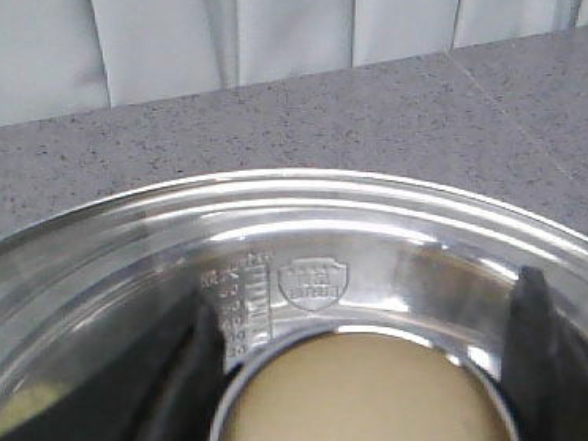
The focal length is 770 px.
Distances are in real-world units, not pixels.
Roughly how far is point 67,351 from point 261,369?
76 millimetres

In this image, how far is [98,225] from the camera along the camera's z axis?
179 mm

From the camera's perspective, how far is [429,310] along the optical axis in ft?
0.601

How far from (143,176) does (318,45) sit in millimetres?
183

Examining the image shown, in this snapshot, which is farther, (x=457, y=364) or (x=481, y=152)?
(x=481, y=152)

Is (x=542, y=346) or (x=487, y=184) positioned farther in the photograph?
(x=487, y=184)

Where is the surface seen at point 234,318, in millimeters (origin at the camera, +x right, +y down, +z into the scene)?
(-13, 22, 180)

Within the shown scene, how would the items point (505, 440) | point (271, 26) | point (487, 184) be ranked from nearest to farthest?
point (505, 440), point (487, 184), point (271, 26)

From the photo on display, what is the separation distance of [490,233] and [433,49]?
1.602ft

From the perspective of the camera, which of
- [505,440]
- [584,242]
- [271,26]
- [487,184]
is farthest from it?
[271,26]

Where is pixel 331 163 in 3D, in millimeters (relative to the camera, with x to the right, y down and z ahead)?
(25, -38, 520)

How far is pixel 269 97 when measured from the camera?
1.920ft

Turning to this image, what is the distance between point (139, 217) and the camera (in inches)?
7.14

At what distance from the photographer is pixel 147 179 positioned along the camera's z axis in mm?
511

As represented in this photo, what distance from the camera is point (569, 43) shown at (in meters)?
0.651

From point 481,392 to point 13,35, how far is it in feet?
1.579

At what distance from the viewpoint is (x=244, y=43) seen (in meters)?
0.578

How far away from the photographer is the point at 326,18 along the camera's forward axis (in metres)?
0.594

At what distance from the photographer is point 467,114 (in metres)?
0.568

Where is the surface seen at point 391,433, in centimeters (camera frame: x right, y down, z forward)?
(1.2, 2.7, 9.7)

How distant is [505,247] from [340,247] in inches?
1.54

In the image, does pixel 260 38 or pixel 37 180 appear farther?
pixel 260 38

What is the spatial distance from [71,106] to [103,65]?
39 mm
